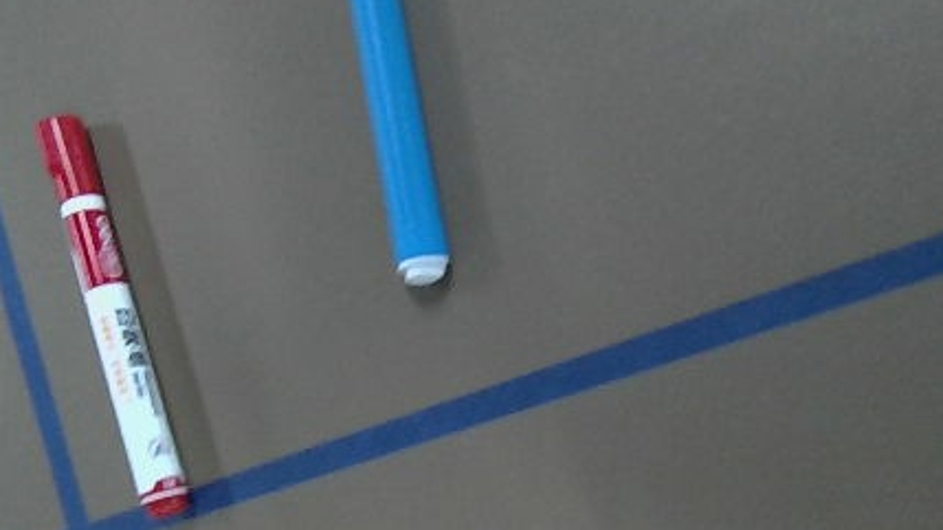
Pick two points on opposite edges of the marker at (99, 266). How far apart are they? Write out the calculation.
Physical span ≈ 14.3 cm
Edges: (57, 117), (169, 515)
Span in pixels = √((169 − 57)² + (515 − 117)²) = 413 px
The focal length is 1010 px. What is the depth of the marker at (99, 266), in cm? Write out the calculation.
Depth = focal length × physical span ÷ span in pixels = 1010 × 14.3 ÷ 413 = 35.0 cm
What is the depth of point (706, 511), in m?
0.275
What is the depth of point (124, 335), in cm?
34.0
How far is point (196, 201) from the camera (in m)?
0.341
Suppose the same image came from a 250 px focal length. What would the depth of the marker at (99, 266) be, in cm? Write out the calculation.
Depth = focal length × physical span ÷ span in pixels = 250 × 14.3 ÷ 413 = 8.7 cm
